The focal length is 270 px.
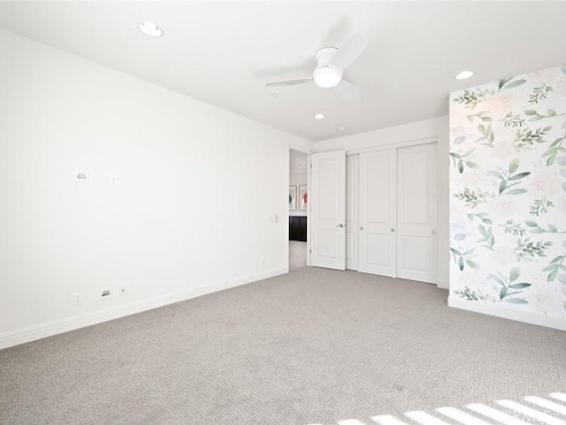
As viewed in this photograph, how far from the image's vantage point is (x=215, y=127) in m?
3.91

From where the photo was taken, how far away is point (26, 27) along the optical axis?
7.37 feet

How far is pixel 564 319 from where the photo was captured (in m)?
2.69

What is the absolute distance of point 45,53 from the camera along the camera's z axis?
8.12 ft

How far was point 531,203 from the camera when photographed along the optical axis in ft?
9.40

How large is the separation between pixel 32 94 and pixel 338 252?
4.80m

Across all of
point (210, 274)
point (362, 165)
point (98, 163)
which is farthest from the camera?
point (362, 165)

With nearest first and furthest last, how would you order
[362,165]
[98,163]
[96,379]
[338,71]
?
[96,379], [338,71], [98,163], [362,165]

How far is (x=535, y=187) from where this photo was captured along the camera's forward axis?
285 centimetres

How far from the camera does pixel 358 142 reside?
17.0ft

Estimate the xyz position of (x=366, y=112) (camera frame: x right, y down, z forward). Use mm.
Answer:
(1233, -1484, 4041)

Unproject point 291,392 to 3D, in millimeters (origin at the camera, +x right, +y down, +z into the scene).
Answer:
(54, 1142, 1738)

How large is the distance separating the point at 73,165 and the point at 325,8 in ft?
8.61

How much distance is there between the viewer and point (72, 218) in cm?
263

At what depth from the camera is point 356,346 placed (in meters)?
2.33

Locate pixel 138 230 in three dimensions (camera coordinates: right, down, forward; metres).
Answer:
(-1.65, 0.21, 3.12)

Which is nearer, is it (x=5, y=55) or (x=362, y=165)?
(x=5, y=55)

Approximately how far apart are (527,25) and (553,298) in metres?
2.55

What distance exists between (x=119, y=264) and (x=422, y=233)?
440cm

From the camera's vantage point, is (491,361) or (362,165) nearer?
(491,361)

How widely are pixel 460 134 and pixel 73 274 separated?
14.8ft

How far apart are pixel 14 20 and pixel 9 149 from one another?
1007 millimetres
